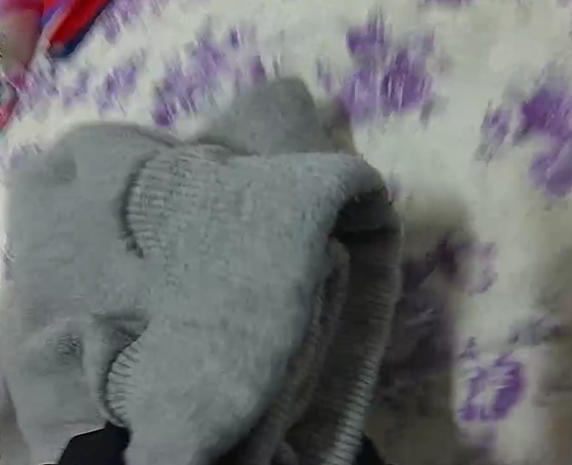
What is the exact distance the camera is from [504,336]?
0.332 feet

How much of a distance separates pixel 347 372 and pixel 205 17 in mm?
219

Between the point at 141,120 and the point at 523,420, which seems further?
the point at 141,120

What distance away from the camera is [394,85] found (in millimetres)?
140

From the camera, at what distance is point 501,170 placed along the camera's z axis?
113 millimetres

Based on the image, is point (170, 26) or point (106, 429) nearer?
point (106, 429)

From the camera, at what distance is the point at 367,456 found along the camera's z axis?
8.3 centimetres

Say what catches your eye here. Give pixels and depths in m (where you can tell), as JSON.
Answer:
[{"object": "grey pants", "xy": [194, 272], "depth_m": 0.086}, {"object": "bed cover", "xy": [541, 118]}]

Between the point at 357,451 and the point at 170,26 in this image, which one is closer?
the point at 357,451

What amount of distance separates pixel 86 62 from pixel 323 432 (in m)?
0.36

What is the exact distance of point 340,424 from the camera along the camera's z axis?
86 millimetres

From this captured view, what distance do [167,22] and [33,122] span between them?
19.3 centimetres

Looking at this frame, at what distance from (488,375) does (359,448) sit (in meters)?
0.05

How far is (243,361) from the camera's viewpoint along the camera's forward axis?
0.07 meters

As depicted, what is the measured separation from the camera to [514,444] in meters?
0.09

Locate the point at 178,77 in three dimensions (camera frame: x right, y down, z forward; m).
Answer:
(-0.059, -0.093, 0.215)

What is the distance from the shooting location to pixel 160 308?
8.8 cm

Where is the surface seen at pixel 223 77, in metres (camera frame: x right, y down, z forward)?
(-0.029, -0.080, 0.192)
